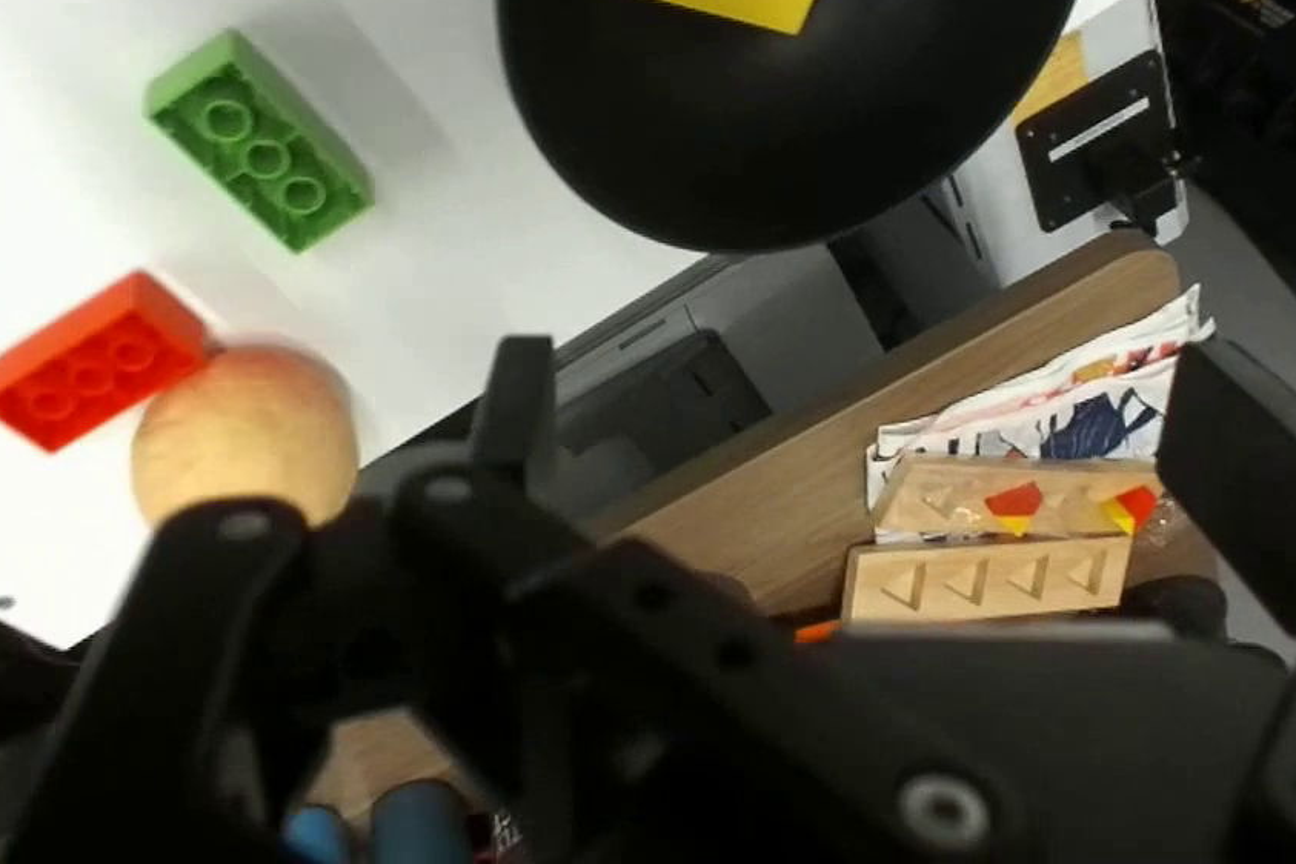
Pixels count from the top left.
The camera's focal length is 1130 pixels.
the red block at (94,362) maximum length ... 2.8 inches
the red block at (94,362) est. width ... 1.5 inches
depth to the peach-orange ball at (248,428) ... 14.2 inches
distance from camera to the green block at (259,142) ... 13.0 inches
